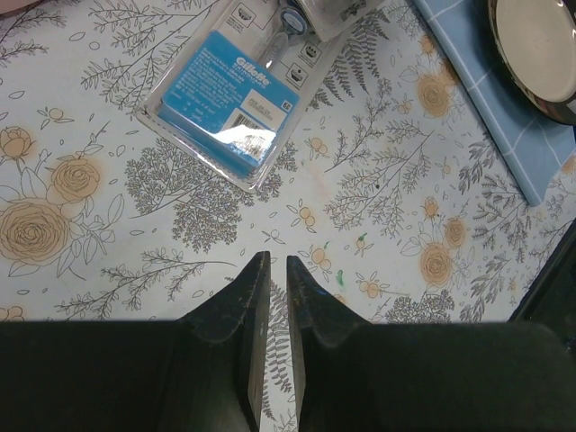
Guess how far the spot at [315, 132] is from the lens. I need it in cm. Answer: approx. 30.0 centimeters
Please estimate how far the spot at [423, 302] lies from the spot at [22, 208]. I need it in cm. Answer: approx. 32.2 centimeters
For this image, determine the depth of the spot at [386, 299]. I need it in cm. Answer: approx. 31.0 centimeters
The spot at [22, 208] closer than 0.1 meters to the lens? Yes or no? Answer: no
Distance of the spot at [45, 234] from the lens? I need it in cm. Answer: approx. 21.6 centimeters
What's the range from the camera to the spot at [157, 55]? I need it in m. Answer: approx. 0.255 meters
